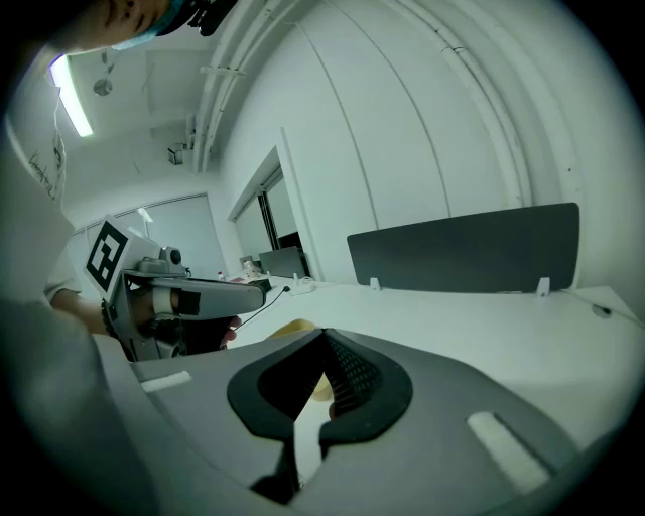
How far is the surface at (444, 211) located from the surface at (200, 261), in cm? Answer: 313.8
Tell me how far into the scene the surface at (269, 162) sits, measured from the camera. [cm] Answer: 116.4
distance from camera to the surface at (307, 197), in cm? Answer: 91.4
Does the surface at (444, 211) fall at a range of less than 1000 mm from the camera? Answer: yes
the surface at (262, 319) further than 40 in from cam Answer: no
